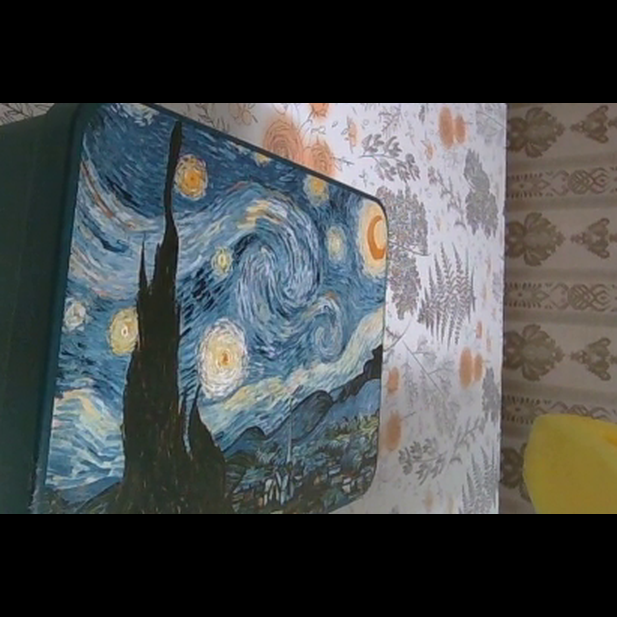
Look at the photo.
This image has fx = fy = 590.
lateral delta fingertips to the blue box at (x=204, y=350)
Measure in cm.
left by 1.2 centimetres

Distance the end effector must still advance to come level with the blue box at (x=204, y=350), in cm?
6.7 centimetres

